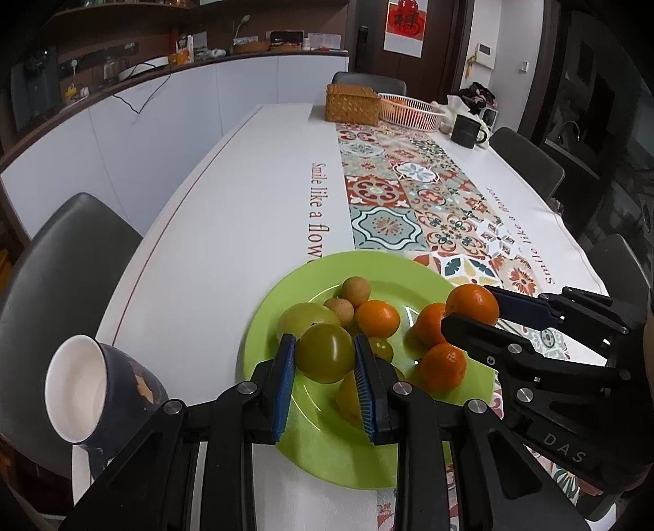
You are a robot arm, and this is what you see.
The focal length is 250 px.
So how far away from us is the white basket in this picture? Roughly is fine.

0.61 meters

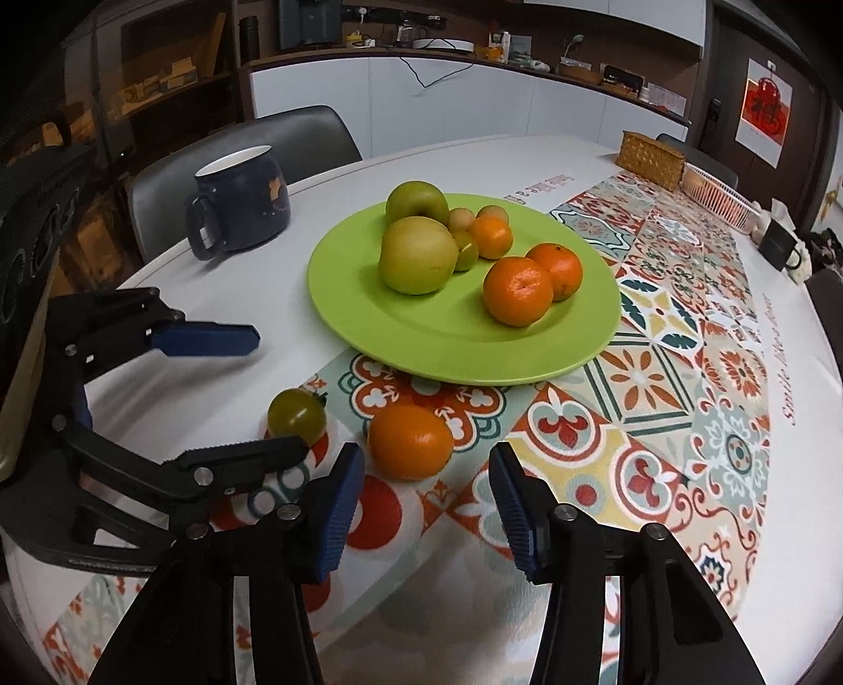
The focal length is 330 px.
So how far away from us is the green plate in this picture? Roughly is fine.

0.18 meters

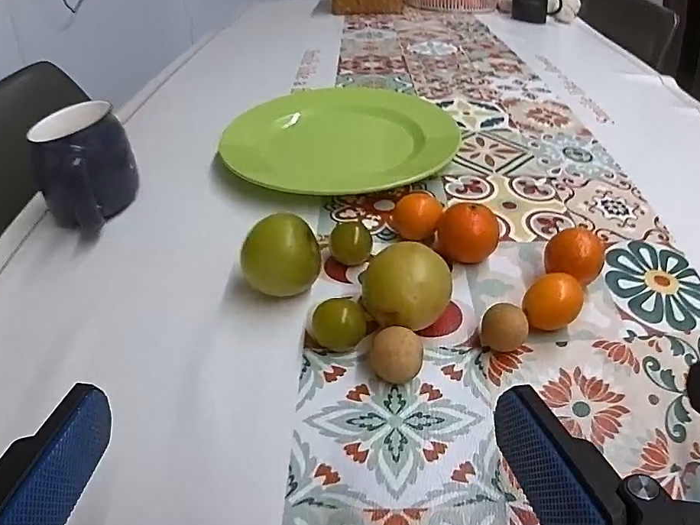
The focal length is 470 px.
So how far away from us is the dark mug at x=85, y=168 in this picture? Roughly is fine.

0.32 meters

